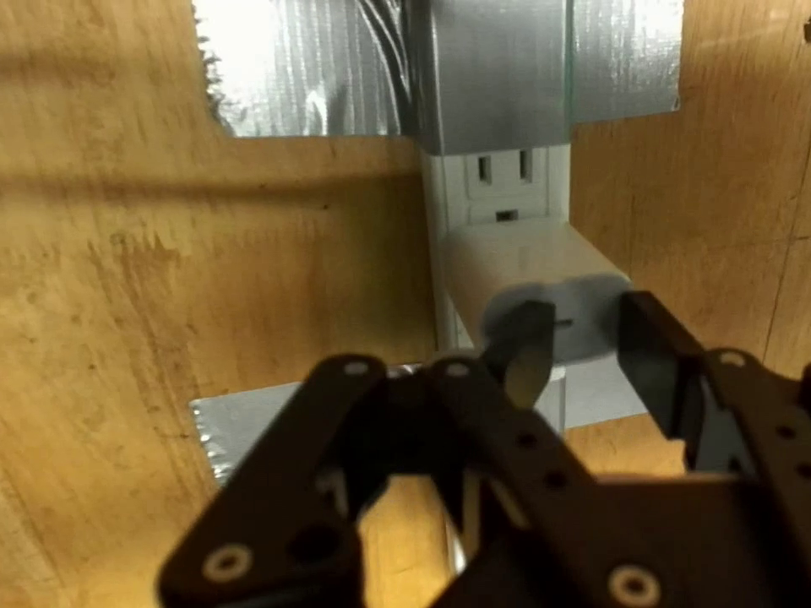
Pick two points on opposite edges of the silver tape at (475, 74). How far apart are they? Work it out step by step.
Physical size ≈ 15.4 cm
Edge pixels: (207, 77), (677, 77)
Apparent size = 677 - 207 = 470 px
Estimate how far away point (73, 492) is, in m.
0.233
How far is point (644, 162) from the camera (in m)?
0.230
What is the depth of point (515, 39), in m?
0.173
